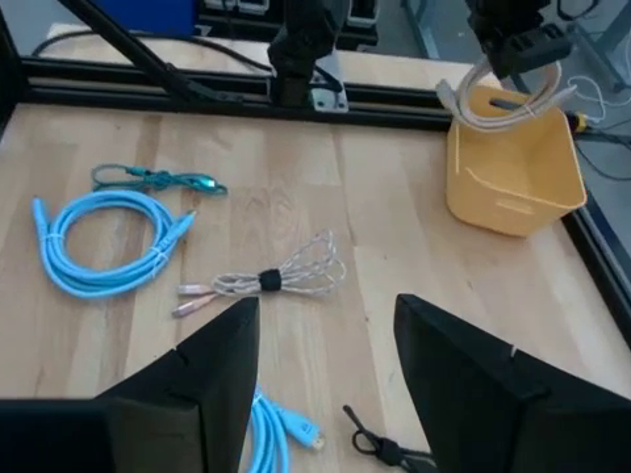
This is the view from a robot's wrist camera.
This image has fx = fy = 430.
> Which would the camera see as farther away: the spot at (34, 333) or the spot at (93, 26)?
The spot at (93, 26)
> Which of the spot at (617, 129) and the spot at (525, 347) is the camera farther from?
The spot at (617, 129)
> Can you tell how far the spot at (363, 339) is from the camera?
Around 43.7 cm
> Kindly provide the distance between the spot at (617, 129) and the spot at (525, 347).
Around 250.8 cm
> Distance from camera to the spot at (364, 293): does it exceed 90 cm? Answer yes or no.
No
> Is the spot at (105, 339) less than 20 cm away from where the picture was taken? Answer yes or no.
No
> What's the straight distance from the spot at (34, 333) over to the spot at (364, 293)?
Around 32.6 cm
